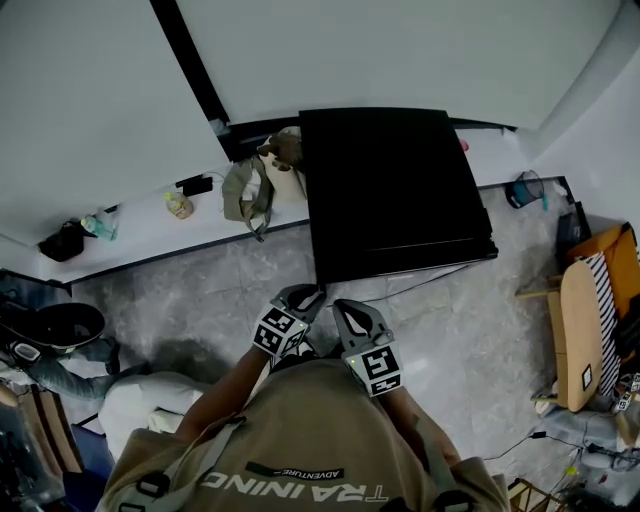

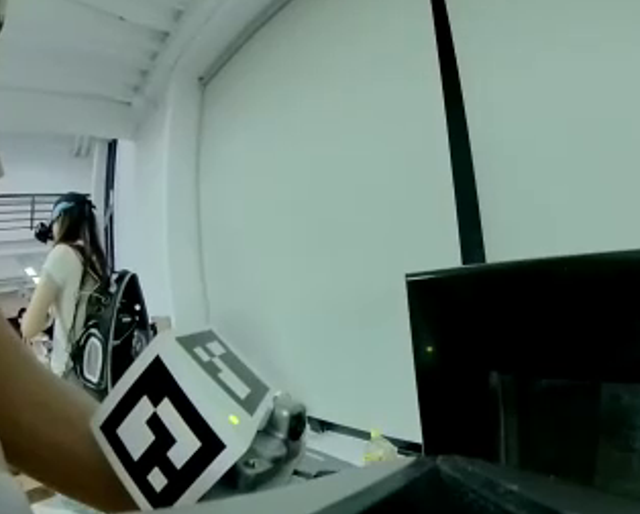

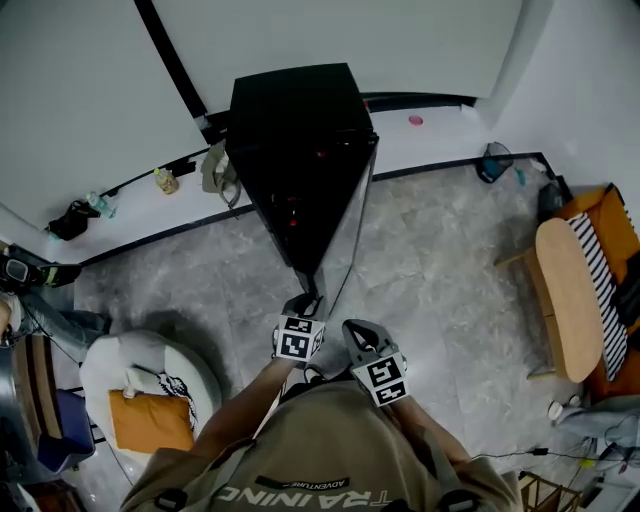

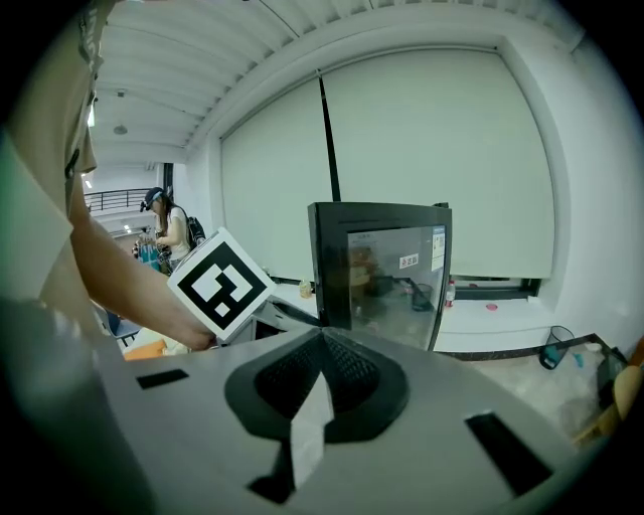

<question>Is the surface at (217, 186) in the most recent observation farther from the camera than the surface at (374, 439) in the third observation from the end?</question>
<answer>Yes.</answer>
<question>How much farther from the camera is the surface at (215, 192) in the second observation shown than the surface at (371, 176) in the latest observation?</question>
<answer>0.83 meters.</answer>
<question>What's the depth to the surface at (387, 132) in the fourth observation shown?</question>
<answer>Around 0.88 meters.</answer>
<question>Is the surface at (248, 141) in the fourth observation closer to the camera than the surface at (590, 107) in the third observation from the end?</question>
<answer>No.</answer>
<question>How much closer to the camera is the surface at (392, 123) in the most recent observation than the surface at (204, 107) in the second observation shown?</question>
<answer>1.24 meters.</answer>
